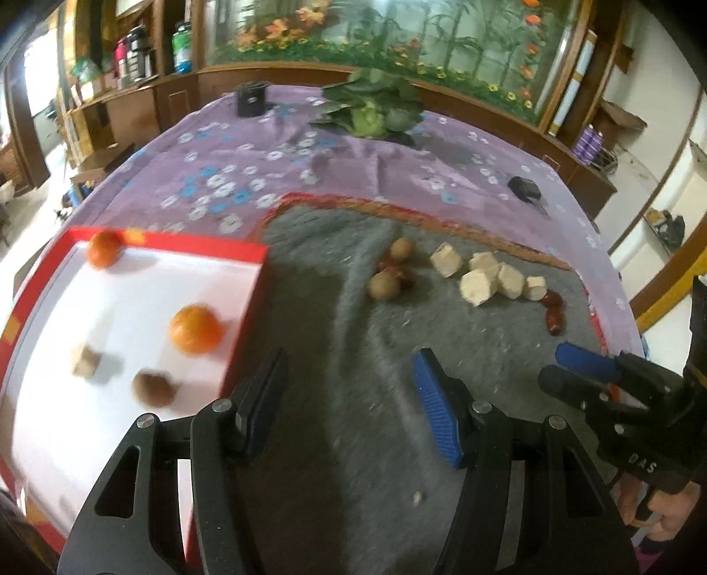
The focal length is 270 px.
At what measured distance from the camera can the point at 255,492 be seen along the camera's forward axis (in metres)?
0.11

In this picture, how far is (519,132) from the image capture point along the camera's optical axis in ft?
3.40

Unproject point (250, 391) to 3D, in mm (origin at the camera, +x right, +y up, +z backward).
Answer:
(-34, -35, -85)

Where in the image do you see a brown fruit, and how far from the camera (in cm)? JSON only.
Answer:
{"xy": [153, 388], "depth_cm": 11.3}

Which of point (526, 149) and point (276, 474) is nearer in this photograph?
point (276, 474)

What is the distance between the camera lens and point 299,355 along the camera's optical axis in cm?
16.9

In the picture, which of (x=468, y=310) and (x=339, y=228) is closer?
(x=468, y=310)

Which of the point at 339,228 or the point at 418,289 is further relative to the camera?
the point at 339,228

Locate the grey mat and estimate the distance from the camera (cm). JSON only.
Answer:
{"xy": [336, 345], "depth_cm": 17.6}

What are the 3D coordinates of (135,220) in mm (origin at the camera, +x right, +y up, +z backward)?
(-239, 76, -226)

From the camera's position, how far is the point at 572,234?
1.134ft

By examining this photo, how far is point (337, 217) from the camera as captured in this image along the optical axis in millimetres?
245

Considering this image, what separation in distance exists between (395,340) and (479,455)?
0.439ft

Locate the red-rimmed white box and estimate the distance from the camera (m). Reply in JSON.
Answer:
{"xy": [195, 246], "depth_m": 0.186}

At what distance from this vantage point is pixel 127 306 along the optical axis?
0.526ft

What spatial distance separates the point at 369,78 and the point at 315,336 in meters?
0.37

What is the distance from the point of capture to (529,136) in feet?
3.38

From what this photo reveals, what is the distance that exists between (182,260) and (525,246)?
364 millimetres

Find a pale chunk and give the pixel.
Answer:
(85,362)

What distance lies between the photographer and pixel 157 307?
0.17 metres

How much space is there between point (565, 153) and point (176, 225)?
1.62m
